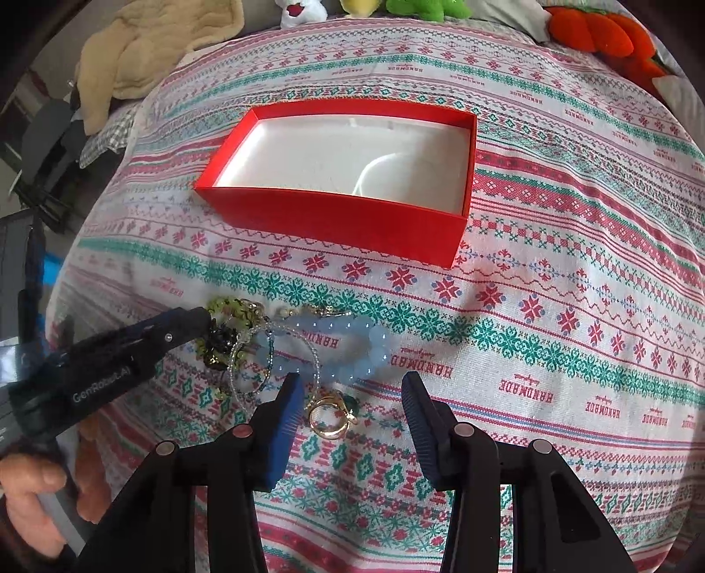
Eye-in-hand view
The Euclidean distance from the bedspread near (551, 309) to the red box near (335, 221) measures 0.142 meters.
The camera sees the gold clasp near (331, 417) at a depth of 0.150 meters.
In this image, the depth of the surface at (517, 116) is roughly 0.184 meters.
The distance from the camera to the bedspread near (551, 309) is 0.135 meters.
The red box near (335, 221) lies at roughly 0.151 meters from the camera.
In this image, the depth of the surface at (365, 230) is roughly 0.151 meters.
